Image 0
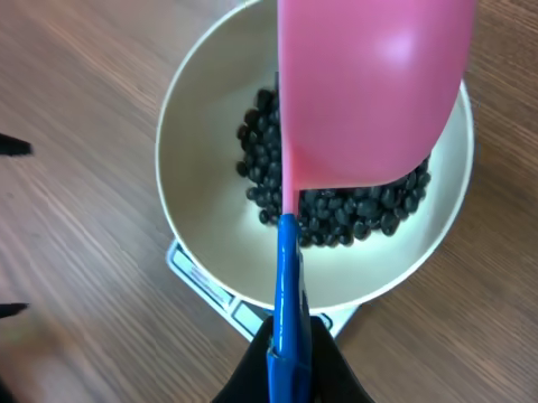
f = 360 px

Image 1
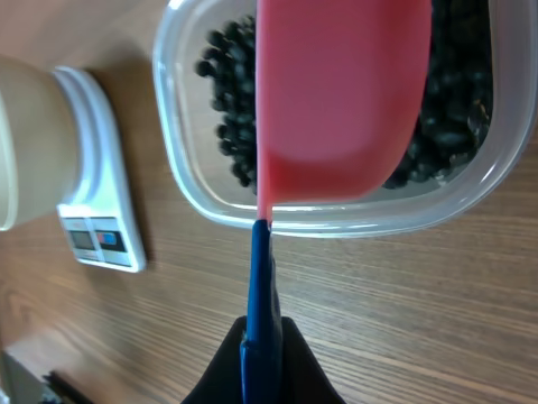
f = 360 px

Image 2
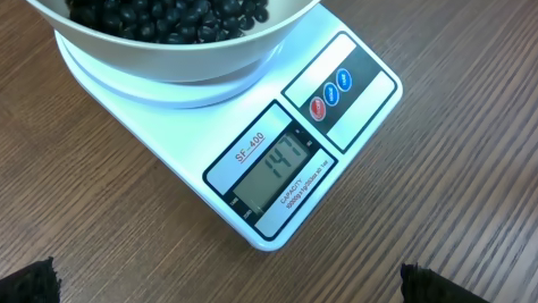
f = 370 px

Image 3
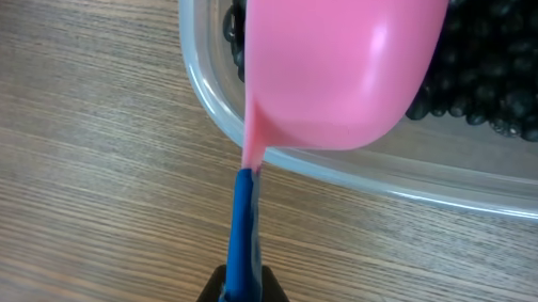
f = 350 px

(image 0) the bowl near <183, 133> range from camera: 229 mm.
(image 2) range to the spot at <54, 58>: 231 mm.
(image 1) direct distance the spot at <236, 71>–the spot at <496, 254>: 159 mm.
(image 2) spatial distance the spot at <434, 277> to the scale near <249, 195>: 134 mm.
